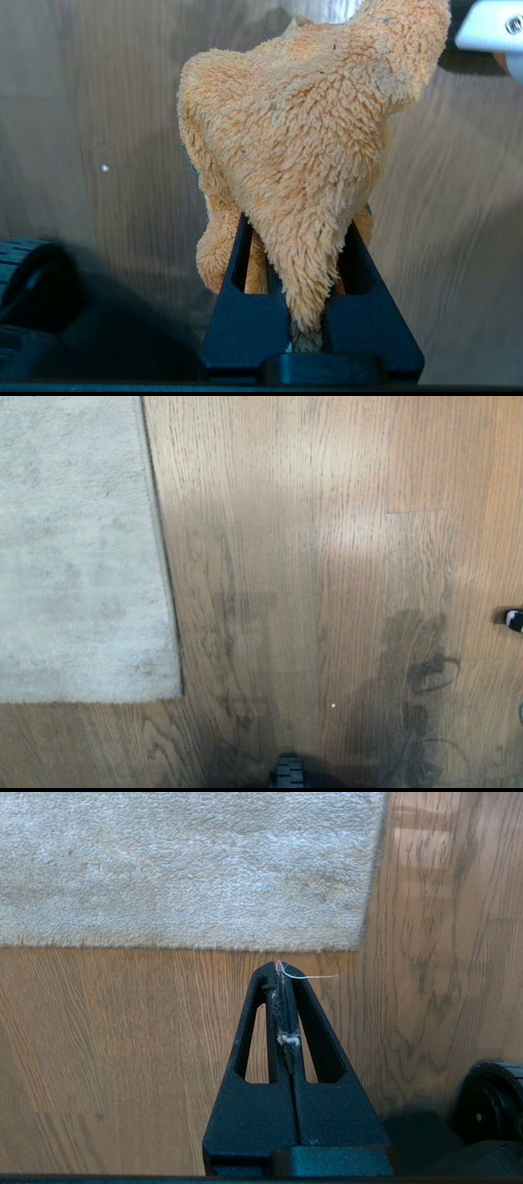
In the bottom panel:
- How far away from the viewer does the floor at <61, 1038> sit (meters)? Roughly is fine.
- 0.51 m
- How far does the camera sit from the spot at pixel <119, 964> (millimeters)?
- 454 mm
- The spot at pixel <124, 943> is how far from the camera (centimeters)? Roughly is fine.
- 43 cm
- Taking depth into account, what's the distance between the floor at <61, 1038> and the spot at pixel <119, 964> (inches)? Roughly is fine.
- 6 in
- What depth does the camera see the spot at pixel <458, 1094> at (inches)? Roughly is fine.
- 21 in
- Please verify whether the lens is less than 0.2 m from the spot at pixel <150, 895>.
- No
